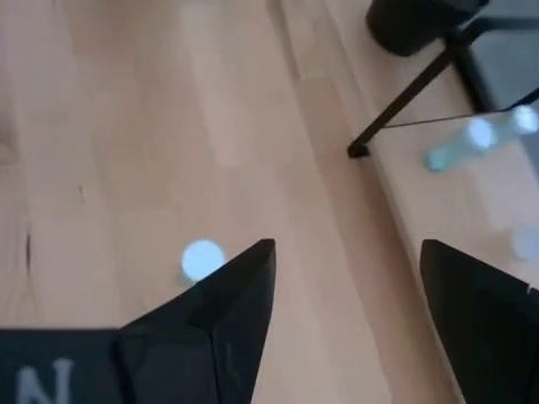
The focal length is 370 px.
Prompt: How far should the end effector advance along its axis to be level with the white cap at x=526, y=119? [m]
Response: 0.235 m

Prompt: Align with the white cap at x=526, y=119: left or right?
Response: Right

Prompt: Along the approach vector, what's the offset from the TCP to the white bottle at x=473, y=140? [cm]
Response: 20.2 cm

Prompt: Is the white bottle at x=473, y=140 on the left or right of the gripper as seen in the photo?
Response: Right

